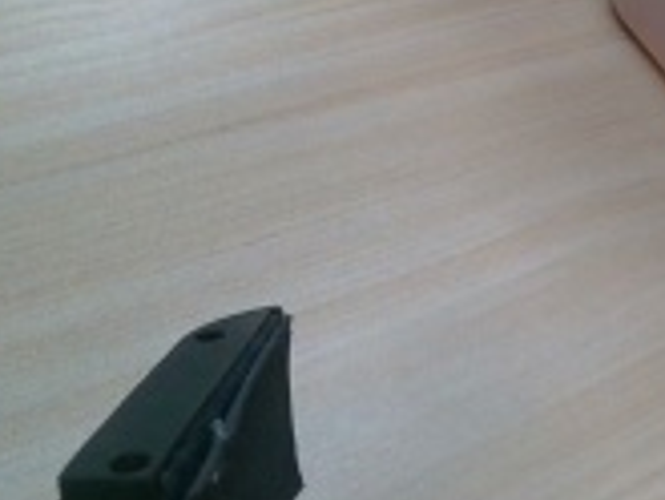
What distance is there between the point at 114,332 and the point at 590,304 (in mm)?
98

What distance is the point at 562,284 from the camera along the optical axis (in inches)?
7.45

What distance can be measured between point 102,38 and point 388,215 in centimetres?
7.3

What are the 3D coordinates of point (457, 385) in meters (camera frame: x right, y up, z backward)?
(0.025, -0.027, -0.172)

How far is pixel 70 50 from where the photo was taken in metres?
0.198

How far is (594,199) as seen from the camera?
8.04 inches

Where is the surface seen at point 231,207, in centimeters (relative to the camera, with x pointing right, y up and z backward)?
(-1.9, 0.8, -18.4)

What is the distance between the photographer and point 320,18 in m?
0.219

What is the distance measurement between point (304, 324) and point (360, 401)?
0.019 meters

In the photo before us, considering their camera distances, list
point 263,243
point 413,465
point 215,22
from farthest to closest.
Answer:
point 215,22, point 263,243, point 413,465

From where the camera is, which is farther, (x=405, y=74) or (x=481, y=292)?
(x=405, y=74)

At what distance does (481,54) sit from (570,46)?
2.8 cm

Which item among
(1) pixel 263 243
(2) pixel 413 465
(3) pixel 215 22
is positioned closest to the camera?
(2) pixel 413 465

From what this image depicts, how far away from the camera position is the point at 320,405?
0.540ft

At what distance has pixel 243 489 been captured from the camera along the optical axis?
8.5cm

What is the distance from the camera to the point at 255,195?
187mm

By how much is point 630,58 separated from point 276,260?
0.398 ft

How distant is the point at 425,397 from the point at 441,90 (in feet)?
0.266

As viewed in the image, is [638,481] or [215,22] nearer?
[638,481]

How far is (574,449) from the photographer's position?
0.552 ft

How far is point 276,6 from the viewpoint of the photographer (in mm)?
218

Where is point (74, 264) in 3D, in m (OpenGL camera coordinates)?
(-0.046, -0.003, -0.171)
